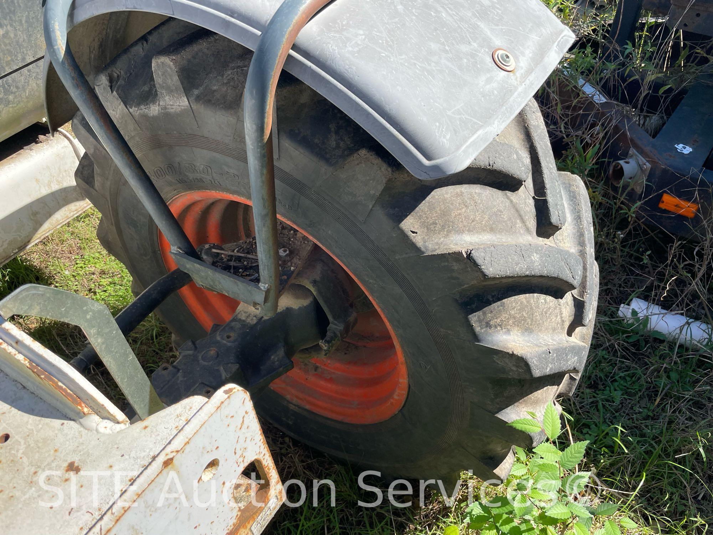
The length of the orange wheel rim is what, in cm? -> about 65 cm
